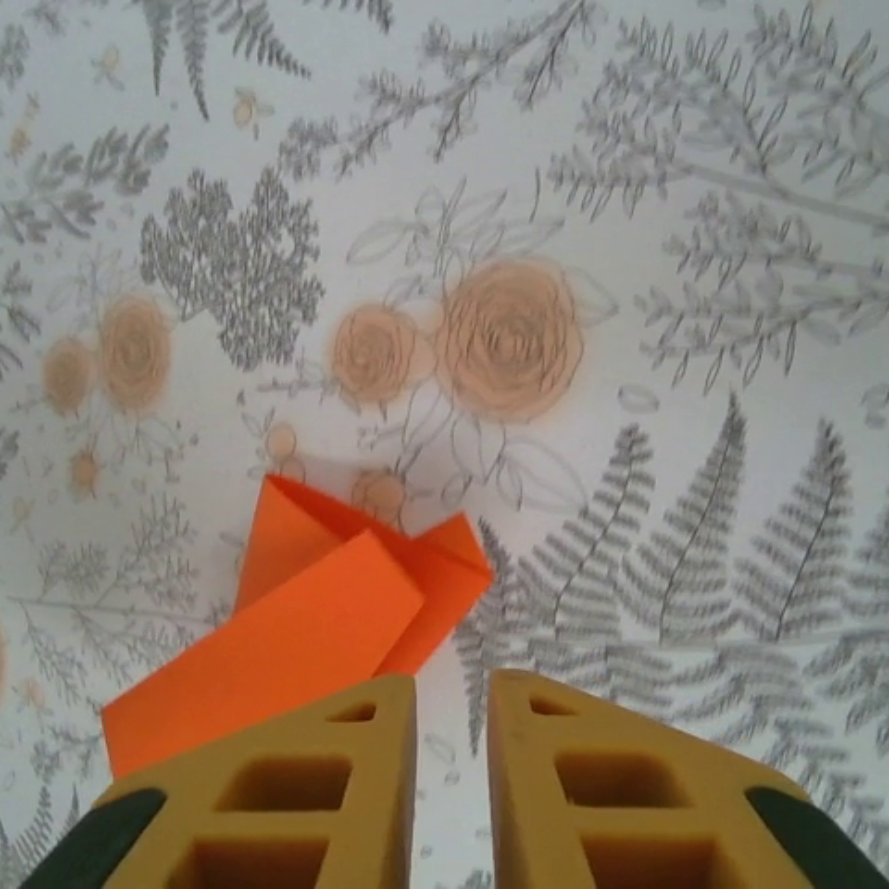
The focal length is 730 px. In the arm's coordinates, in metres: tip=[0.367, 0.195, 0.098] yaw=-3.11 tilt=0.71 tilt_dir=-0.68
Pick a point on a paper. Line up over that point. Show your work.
Paper: at (349, 601)
Spot straight below the gripper: (654, 588)
Offset right in the image ≈ -0.059 m
Offset up in the image ≈ -0.003 m
Image right, in the arm's axes = (cos(yaw), sin(yaw)) = (cos(-3.11), sin(-3.11)) = (-1.000, -0.032)
Image up, in the arm's axes = (-sin(yaw), cos(yaw)) = (0.032, -1.000)
Move = offset right × image right + offset up × image up = -0.059 × (-1.000, -0.032) + (-0.003) × (0.032, -1.000) = (0.059, 0.005) m
New position = tip + move = (0.367, 0.195) + (0.059, 0.005) = (0.426, 0.200) m
Distance to move = √(0.059² + 0.005²) = 0.059 m
Lined up before the move (within 0.02 m)? 0.059 ≥ 0.02, so no
